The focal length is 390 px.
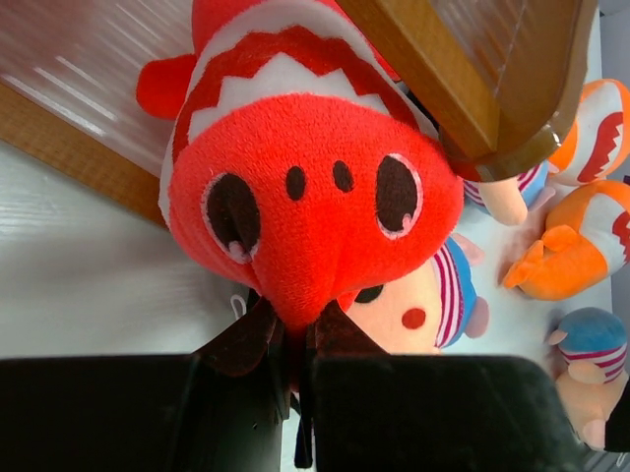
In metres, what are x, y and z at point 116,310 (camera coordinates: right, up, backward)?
(-0.101, -0.034, -0.192)

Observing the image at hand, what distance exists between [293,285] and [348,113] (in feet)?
0.158

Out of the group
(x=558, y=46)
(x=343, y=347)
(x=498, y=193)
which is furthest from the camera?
(x=498, y=193)

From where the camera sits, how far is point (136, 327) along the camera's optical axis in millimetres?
197

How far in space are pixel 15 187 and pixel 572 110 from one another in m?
0.217

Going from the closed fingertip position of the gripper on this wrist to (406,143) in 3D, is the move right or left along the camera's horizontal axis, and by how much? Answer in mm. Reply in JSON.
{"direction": "right", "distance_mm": 32}

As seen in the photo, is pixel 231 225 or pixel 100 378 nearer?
pixel 100 378

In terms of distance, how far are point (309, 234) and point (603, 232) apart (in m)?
0.464

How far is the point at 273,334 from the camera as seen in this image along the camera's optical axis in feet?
0.292

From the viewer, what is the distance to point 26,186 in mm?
170

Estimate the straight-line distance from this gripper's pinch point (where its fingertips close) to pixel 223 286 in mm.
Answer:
93

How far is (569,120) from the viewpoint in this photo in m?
0.112

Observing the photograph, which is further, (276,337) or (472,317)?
(472,317)

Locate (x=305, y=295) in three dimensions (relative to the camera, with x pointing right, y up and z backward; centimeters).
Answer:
(-0.3, -1.4, -10.1)

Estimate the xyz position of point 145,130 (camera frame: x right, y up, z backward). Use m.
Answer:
(-0.089, 0.057, -0.197)

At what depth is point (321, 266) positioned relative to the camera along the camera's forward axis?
0.329ft

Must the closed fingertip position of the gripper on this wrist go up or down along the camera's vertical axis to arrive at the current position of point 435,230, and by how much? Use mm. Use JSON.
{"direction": "up", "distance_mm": 20}

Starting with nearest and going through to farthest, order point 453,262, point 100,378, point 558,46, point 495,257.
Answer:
point 100,378 → point 558,46 → point 453,262 → point 495,257

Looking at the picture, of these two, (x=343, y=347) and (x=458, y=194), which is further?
(x=458, y=194)

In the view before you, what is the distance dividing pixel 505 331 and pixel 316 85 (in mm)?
416

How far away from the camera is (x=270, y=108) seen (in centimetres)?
9.8

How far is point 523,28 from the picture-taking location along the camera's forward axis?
13.3cm

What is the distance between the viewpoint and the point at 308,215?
97 millimetres

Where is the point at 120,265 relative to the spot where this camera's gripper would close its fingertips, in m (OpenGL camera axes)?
(-0.094, 0.004, -0.044)

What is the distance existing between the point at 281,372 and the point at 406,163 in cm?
6.7

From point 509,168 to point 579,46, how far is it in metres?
0.045

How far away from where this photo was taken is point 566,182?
1.492ft
